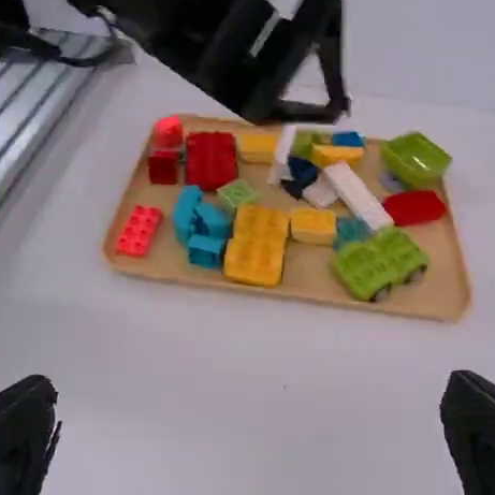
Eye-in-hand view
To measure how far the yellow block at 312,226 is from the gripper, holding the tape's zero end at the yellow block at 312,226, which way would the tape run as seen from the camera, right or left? Left.
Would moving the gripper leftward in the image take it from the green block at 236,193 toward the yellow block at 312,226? No.
